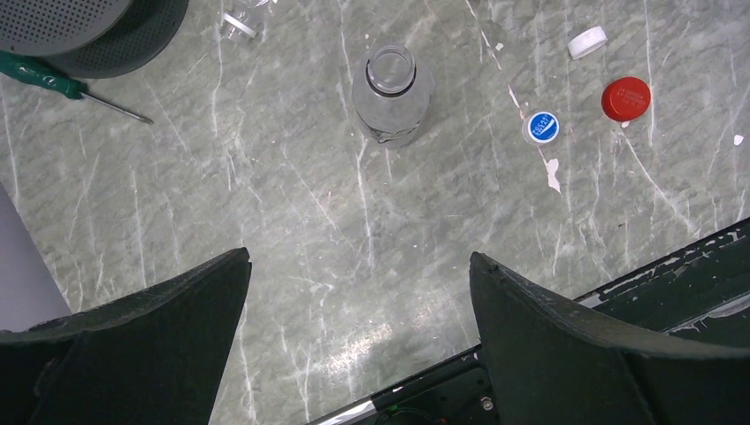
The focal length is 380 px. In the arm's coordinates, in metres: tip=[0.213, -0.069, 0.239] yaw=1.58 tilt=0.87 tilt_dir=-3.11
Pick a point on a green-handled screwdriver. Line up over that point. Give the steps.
Green-handled screwdriver: at (22, 68)
Where the gripper would land: (375, 229)
Error right in the picture ≈ -0.334 m
Error up in the picture ≈ 0.148 m
Picture right, in the arm's axes = (cos(yaw), sin(yaw)) = (cos(1.58), sin(1.58)) = (-0.009, 1.000)
Picture up, in the arm's axes = (-sin(yaw), cos(yaw)) = (-1.000, -0.009)
Move = error right × picture right + error up × picture up = -0.334 × (-0.009, 1.000) + 0.148 × (-1.000, -0.009) = (-0.145, -0.335) m
Goal = tip + move = (0.213, -0.069) + (-0.145, -0.335) = (0.068, -0.404) m
Length of the move = √((-0.145)² + (-0.335)²) = 0.365 m
Lined up already (within 0.02 m)? 0.365 ≥ 0.02, so no
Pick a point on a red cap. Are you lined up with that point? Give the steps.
Red cap: at (626, 96)
Where the gripper would land: (375, 229)
Error right in the picture ≈ 0.232 m
Error up in the picture ≈ 0.127 m
Picture right, in the arm's axes = (cos(yaw), sin(yaw)) = (cos(1.58), sin(1.58)) = (-0.009, 1.000)
Picture up, in the arm's axes = (-sin(yaw), cos(yaw)) = (-1.000, -0.009)
Move = error right × picture right + error up × picture up = 0.232 × (-0.009, 1.000) + 0.127 × (-1.000, -0.009) = (-0.129, 0.231) m
Goal = tip + move = (0.213, -0.069) + (-0.129, 0.231) = (0.084, 0.162) m
Length of the move = √((-0.129)² + 0.231²) = 0.265 m
Lined up (within 0.02 m)? 0.265 ≥ 0.02, so no
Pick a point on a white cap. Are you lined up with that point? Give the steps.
White cap: at (592, 39)
Where the gripper would land: (375, 229)
Error right in the picture ≈ 0.190 m
Error up in the picture ≈ 0.171 m
Picture right, in the arm's axes = (cos(yaw), sin(yaw)) = (cos(1.58), sin(1.58)) = (-0.009, 1.000)
Picture up, in the arm's axes = (-sin(yaw), cos(yaw)) = (-1.000, -0.009)
Move = error right × picture right + error up × picture up = 0.190 × (-0.009, 1.000) + 0.171 × (-1.000, -0.009) = (-0.173, 0.188) m
Goal = tip + move = (0.213, -0.069) + (-0.173, 0.188) = (0.040, 0.119) m
Length of the move = √((-0.173)² + 0.188²) = 0.255 m
Lined up (within 0.02 m)? 0.255 ≥ 0.02, so no
